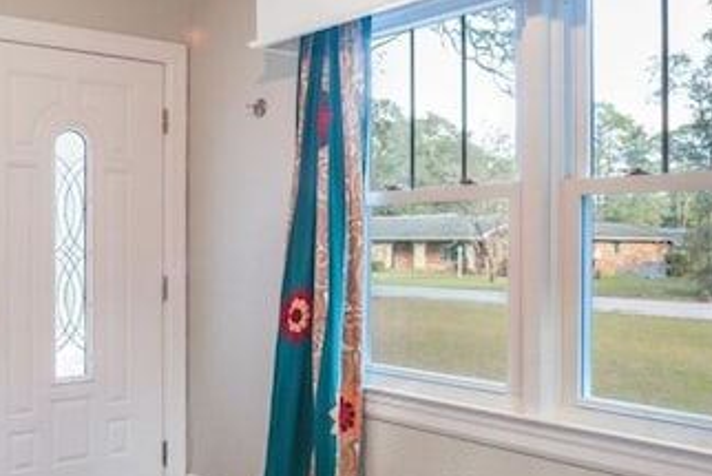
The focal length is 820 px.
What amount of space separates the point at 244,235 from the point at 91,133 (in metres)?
0.80

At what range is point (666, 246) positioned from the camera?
2.36 meters

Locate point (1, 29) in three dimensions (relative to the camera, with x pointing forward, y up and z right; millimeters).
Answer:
(3147, 846, -1434)

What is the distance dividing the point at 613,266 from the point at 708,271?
0.25 meters

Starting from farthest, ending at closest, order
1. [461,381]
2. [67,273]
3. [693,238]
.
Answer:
[67,273], [461,381], [693,238]

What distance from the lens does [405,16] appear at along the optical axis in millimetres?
2928

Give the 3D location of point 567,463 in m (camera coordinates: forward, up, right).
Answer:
(2.43, -0.64, 0.59)

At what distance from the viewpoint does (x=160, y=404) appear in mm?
3689

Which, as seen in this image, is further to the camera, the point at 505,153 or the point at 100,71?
the point at 100,71

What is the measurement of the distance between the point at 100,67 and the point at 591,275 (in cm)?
220

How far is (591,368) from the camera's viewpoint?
2.49m

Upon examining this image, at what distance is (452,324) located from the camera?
2.82 metres

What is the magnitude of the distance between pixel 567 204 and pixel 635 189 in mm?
195

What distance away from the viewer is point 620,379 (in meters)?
2.44

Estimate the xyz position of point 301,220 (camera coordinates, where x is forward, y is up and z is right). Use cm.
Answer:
(297, 6, -20)

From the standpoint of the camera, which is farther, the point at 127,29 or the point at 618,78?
the point at 127,29

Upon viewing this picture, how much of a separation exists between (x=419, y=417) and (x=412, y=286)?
45 cm

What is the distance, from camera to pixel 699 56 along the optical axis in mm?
2321

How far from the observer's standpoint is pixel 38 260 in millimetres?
3275

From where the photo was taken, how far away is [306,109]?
2997 millimetres

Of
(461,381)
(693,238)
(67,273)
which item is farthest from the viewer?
(67,273)

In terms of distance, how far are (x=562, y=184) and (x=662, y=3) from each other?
0.54 meters

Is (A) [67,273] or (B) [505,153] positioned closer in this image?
(B) [505,153]
